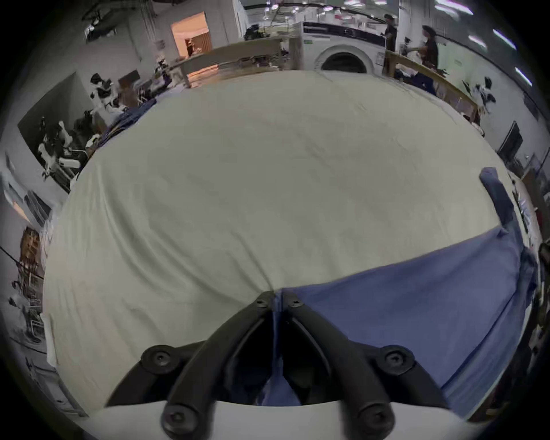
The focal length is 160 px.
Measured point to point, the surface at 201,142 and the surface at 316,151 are 16.6 centimetres apart.
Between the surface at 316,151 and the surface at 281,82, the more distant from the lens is the surface at 281,82.
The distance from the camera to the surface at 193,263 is 13.9 centimetres.
